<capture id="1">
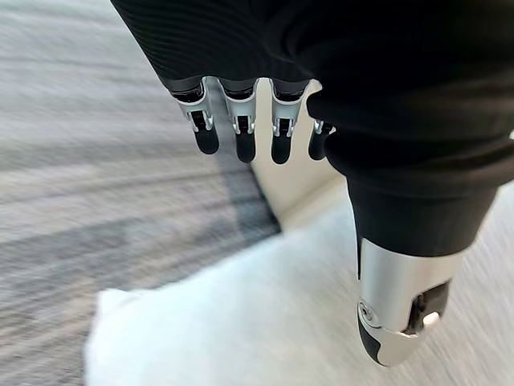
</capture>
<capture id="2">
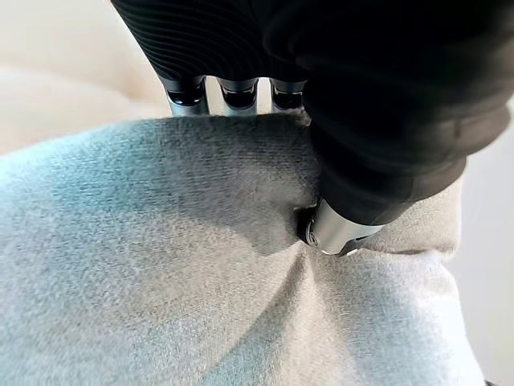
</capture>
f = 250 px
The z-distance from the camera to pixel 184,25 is 7 cm.
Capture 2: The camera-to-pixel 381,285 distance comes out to 10 cm.
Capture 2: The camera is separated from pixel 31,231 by 9 cm.
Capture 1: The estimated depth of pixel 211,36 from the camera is 7 cm.
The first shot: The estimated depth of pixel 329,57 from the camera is 5 cm.
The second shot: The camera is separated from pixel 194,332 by 9 cm.
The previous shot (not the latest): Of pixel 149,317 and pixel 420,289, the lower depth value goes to pixel 420,289.
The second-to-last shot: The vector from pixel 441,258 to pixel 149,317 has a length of 25 cm.
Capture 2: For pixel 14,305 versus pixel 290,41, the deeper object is pixel 14,305.
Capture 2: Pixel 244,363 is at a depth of 9 cm.
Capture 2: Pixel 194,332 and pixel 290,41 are 9 cm apart.
